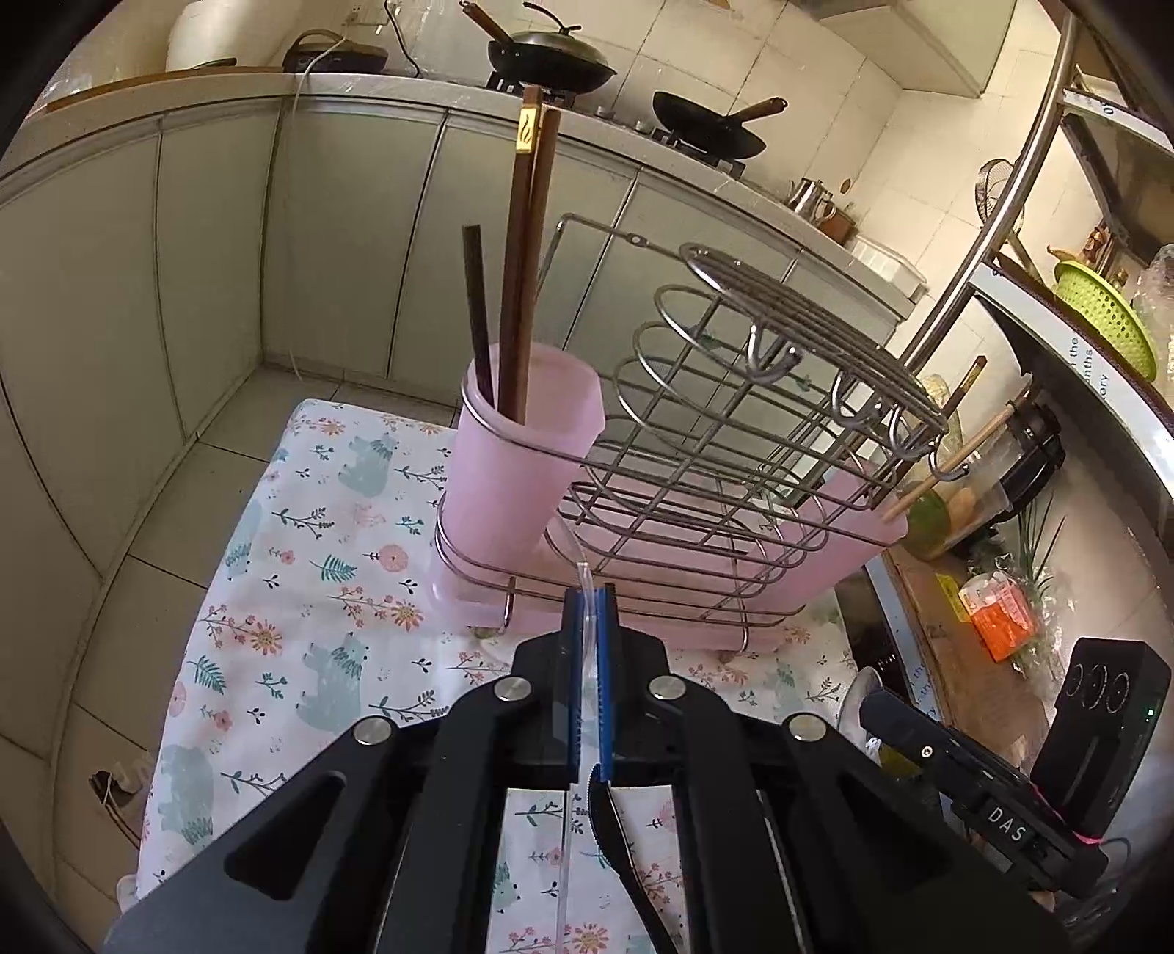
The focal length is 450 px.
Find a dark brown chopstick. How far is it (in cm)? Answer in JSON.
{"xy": [532, 100], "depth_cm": 12.7}
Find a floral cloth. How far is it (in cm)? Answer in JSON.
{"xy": [315, 634], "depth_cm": 22.2}
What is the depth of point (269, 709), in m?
0.177
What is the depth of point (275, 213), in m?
0.672
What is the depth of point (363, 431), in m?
0.329
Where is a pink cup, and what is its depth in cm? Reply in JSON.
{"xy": [503, 492], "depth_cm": 19.1}
